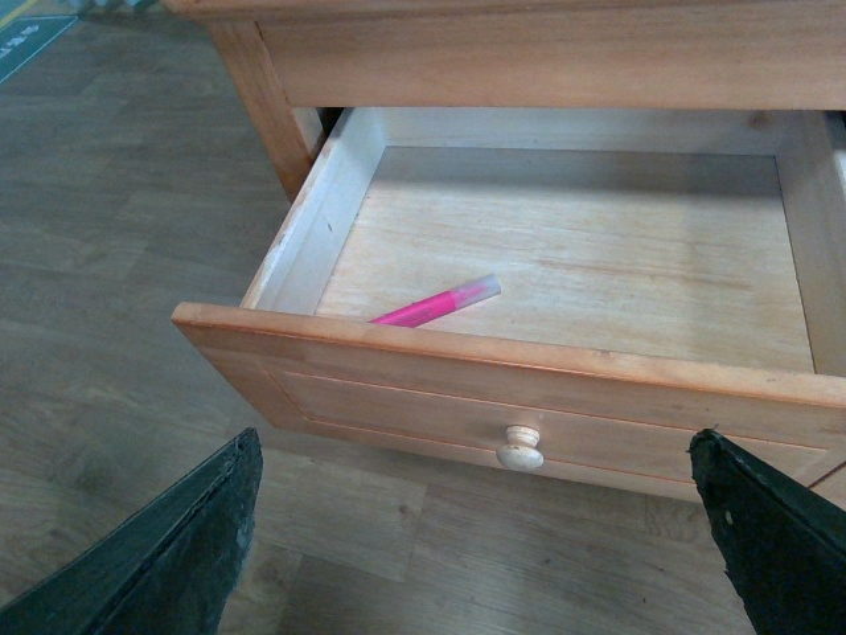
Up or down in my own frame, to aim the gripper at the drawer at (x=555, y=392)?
down
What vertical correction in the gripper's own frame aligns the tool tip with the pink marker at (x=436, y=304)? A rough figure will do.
down by 4in
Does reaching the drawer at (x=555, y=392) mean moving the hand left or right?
right
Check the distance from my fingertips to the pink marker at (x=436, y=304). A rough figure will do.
11in
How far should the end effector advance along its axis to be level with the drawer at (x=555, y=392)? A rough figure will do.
5in
